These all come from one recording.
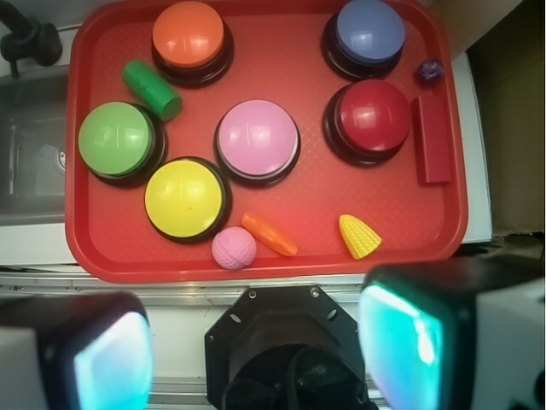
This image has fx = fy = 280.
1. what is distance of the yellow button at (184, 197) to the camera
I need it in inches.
9.7 inches
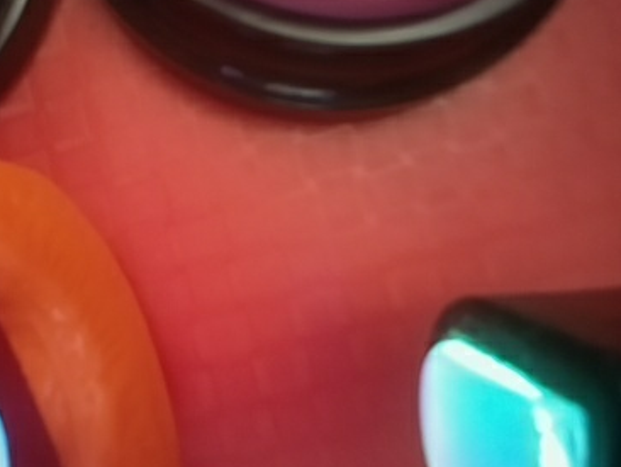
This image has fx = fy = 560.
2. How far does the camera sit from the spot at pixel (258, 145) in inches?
3.6 inches
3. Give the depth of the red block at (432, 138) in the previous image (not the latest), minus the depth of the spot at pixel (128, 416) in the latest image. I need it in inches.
8.0 inches
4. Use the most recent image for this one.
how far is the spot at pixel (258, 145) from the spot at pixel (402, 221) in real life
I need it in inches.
1.1 inches
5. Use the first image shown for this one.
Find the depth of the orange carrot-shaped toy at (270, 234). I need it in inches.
10.5 inches
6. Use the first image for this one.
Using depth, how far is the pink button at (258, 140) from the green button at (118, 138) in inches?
5.0 inches
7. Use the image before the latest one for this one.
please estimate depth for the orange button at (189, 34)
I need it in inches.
10.0 inches
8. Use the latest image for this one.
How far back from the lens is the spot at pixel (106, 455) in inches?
2.8 inches
